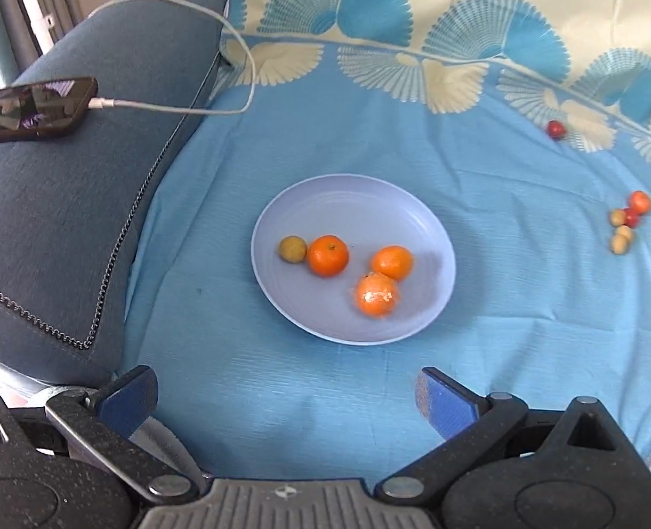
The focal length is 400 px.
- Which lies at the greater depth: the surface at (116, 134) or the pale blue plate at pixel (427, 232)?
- the pale blue plate at pixel (427, 232)
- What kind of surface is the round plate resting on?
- It is resting on a blue cloth with a fan-like pattern along one edge.
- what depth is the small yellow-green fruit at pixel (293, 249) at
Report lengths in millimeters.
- 373 mm
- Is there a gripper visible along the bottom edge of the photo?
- Yes, there is
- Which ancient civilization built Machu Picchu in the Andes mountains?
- The Inca civilization built Machu Picchu.
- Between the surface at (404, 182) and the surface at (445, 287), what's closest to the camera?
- the surface at (445, 287)
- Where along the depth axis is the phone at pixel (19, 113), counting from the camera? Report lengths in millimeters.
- 253 mm
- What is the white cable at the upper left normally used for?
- Charging a device
